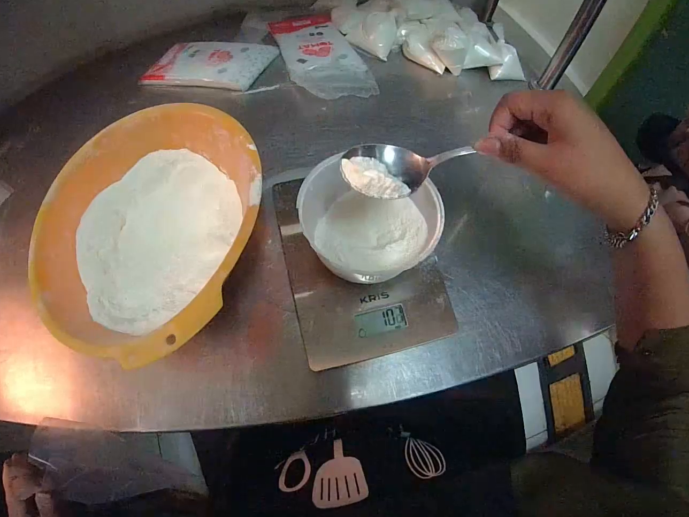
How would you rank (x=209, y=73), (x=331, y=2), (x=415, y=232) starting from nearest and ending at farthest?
(x=415, y=232), (x=209, y=73), (x=331, y=2)

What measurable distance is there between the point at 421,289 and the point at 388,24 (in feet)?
1.39

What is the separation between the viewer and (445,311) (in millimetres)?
294

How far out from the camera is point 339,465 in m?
0.26

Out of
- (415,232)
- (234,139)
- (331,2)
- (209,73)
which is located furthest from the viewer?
(331,2)

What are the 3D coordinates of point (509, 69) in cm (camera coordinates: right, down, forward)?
(28.2, -32.5, 44.2)

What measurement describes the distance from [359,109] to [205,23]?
1.210ft

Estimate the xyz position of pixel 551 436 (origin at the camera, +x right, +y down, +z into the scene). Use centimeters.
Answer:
(87.6, 71.7, 101.8)

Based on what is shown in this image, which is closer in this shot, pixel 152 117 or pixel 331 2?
pixel 152 117

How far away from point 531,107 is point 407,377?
0.24 metres

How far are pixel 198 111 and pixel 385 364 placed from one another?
283mm

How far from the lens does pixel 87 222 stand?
0.845ft

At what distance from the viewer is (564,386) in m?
1.10

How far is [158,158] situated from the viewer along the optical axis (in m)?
0.29

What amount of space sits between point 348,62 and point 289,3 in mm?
248

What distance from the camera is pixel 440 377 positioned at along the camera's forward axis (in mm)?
283

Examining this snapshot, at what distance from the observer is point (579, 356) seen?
1.20 metres

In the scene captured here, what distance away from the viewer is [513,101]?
0.18m

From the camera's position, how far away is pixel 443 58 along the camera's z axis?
0.45 m

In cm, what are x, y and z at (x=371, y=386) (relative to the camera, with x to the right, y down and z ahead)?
(2.5, 11.3, 27.6)

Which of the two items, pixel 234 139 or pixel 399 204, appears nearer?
pixel 234 139

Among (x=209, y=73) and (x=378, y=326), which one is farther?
(x=209, y=73)

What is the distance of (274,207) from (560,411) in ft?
4.58
